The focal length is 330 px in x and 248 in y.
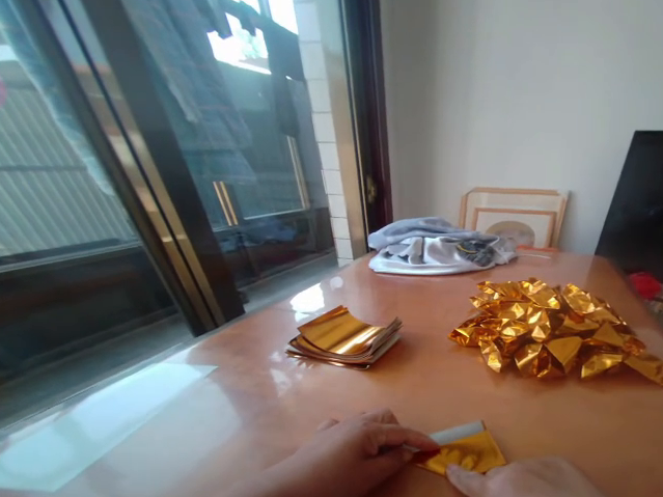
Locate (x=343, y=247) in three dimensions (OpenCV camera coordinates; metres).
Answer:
(0.061, -0.006, 1.754)

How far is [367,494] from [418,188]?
1.569 metres

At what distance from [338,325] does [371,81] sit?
1.274 metres

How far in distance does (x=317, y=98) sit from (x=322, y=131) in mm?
138

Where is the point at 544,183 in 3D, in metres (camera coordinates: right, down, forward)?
(1.074, -0.478, 1.597)

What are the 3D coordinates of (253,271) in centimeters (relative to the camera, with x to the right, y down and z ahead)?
(-62.2, 27.9, 318.0)

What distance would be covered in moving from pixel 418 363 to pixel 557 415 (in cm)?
21.8

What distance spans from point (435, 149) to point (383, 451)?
5.325 feet

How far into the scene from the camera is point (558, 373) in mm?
357

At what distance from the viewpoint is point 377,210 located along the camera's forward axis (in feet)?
5.224

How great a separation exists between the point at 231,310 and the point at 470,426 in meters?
0.788

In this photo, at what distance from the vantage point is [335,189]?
1.677m

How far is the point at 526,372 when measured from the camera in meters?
0.380

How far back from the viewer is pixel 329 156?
1.579m

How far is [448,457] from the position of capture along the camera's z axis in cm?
27.5

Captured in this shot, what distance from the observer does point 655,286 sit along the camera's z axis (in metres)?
0.994

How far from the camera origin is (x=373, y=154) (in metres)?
1.461

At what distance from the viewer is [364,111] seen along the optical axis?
1.396 meters
